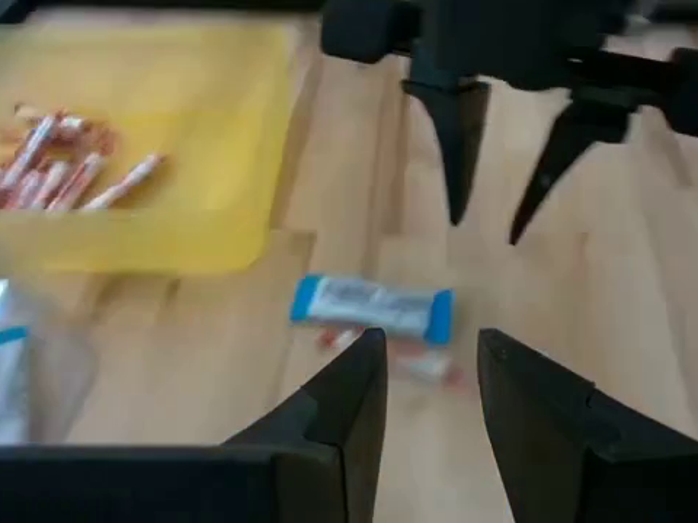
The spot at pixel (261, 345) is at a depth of 28.0 cm.
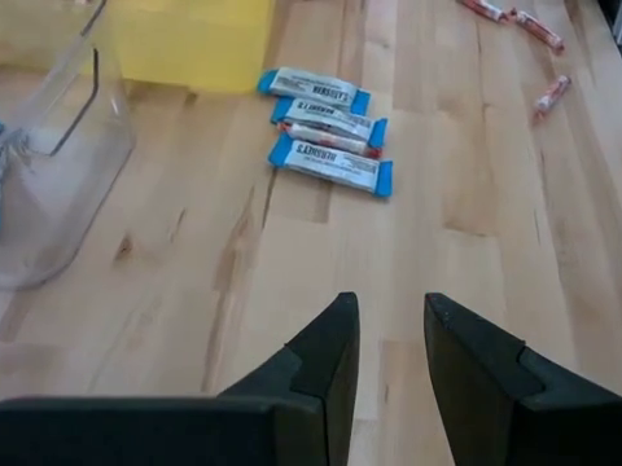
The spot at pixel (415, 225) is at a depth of 30.9 cm.
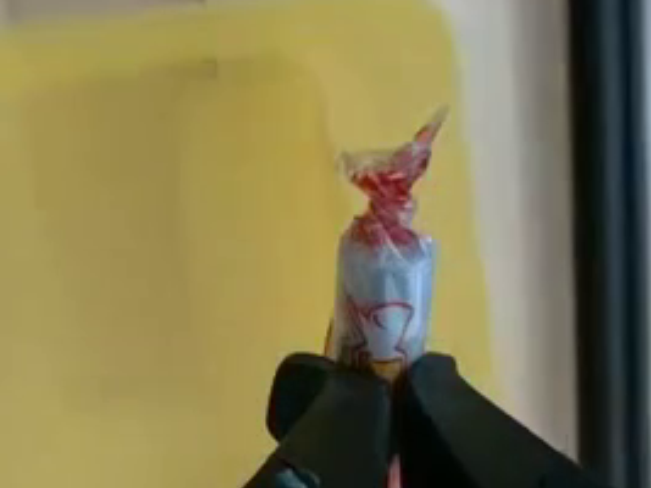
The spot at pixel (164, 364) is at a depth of 24.4 cm.
